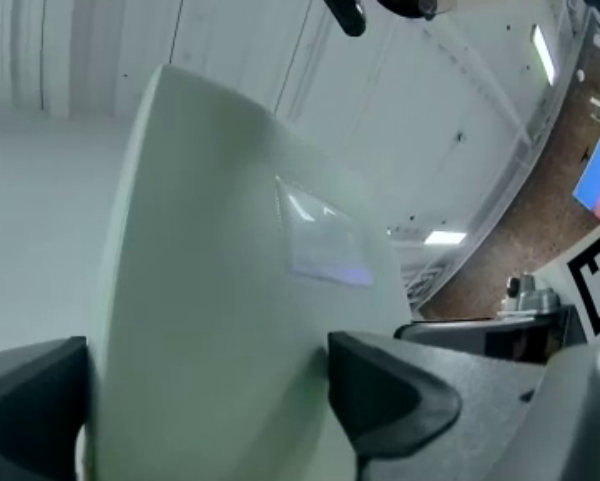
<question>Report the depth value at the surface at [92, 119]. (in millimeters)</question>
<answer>It's 920 millimeters away.</answer>
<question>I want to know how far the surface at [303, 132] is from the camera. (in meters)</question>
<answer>It's 1.814 meters away.</answer>
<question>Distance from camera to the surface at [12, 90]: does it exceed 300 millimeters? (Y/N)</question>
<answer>Y.</answer>
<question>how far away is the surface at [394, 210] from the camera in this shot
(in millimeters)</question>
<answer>Looks like 3175 millimeters.</answer>
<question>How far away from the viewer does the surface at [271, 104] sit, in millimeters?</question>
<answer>It's 1538 millimeters away.</answer>
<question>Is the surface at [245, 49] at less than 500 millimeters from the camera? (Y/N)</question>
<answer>N.</answer>
